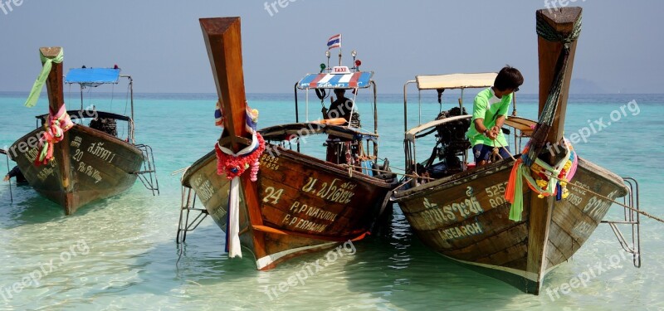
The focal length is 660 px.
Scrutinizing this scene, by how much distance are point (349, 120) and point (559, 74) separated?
393cm

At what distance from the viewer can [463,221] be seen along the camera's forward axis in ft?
20.9

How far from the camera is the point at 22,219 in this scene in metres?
10.4

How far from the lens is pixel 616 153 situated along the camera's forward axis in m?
19.2

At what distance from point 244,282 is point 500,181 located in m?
3.00

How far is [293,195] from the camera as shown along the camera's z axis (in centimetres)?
697

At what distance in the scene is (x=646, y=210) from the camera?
11297mm

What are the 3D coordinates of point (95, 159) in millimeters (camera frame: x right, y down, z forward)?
(-3747, 66, 10484)

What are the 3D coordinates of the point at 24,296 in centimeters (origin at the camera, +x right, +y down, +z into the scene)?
(-307, 141, 660)

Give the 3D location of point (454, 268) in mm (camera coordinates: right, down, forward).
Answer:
(1404, 1295, 7578)

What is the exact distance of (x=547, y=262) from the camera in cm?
617

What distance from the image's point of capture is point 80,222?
33.2 feet

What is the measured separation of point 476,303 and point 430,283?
0.79m

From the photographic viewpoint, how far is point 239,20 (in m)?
5.70

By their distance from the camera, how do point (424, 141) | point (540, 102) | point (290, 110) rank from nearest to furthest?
1. point (540, 102)
2. point (424, 141)
3. point (290, 110)

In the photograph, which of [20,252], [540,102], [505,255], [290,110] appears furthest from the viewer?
[290,110]

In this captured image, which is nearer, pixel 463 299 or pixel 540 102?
pixel 540 102

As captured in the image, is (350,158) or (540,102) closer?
(540,102)

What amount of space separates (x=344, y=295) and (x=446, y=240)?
1.20 m

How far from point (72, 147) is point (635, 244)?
817 centimetres

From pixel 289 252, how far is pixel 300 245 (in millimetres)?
172

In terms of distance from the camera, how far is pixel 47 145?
375 inches

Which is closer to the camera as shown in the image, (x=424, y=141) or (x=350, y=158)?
(x=350, y=158)
